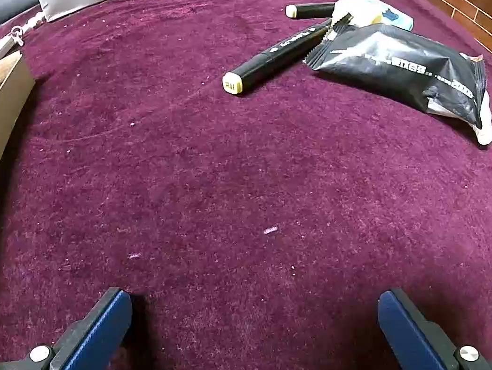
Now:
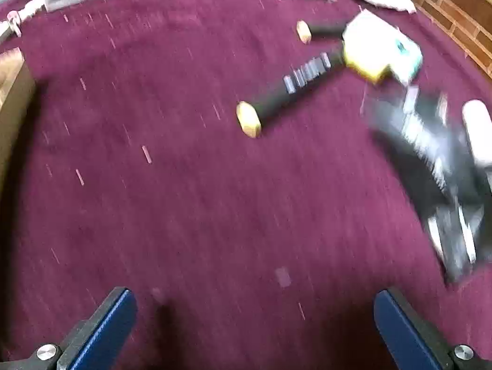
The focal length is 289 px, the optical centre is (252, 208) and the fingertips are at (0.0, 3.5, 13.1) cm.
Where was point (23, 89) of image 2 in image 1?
[22, 83]
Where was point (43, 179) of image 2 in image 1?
[34, 158]
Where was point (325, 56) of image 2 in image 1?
[311, 26]
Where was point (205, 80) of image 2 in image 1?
[193, 59]
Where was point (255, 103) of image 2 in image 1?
[238, 69]
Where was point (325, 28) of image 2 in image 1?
[314, 8]
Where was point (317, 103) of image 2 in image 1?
[306, 68]
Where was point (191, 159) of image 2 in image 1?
[176, 125]
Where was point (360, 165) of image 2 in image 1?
[354, 117]
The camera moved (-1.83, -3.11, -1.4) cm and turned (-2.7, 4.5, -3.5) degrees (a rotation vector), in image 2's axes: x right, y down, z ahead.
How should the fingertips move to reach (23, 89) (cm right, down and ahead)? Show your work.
In image 1: (22, 83)
Lens distortion: too large to triangulate
Depth by eye ~ 16.8 cm
Right of the camera ~ -19.0 cm
Down from the camera ~ -9.9 cm
Offset = (right, down, depth) - fingertips = (-19.0, -9.9, 16.8) - (0.0, 3.5, 13.1) = (-19.0, -13.4, 3.7) cm
Between the fingers? no
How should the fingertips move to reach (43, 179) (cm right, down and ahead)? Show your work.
In image 1: (34, 158)
Lens distortion: too large to triangulate
Depth by eye ~ 15.6 cm
Right of the camera ~ -14.1 cm
Down from the camera ~ -2.0 cm
Offset = (right, down, depth) - fingertips = (-14.1, -2.0, 15.6) - (0.0, 3.5, 13.1) = (-14.1, -5.5, 2.5) cm
Between the fingers? no
